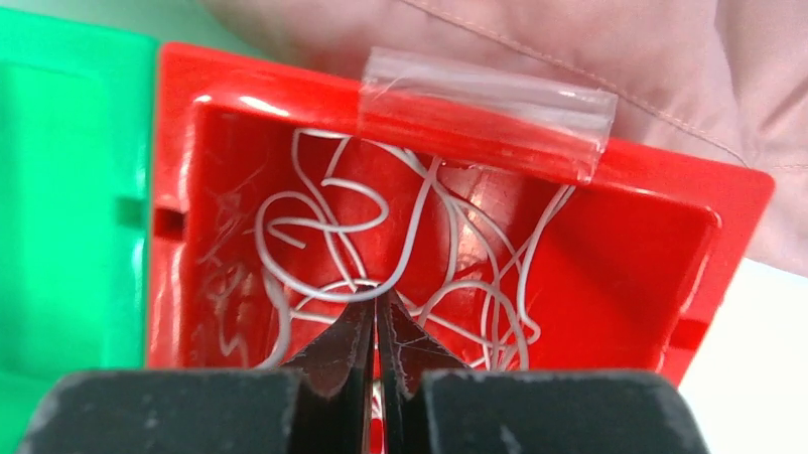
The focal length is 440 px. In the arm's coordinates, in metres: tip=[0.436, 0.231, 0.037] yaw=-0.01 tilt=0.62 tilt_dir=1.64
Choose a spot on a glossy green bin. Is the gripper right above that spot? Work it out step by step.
Glossy green bin: at (58, 55)
Going straight down, the gripper lands at: (377, 273)
Offset right in the picture ≈ -0.057 m
Offset up in the picture ≈ 0.068 m
Picture right, in the arm's axes = (cos(yaw), sin(yaw)) = (cos(-0.01), sin(-0.01)) = (1.000, -0.010)
Picture up, in the arm's axes = (-sin(yaw), cos(yaw)) = (0.010, 1.000)
Move = offset right · picture right + offset up · picture up = -0.057 · (1.000, -0.010) + 0.068 · (0.010, 1.000) = (-0.056, 0.069) m
Goal = tip + move = (0.436, 0.231) + (-0.056, 0.069) = (0.380, 0.300) m
Distance to move = √((-0.056)² + 0.069²) = 0.089 m
Lined up (within 0.02 m)? 0.089 ≥ 0.02, so no
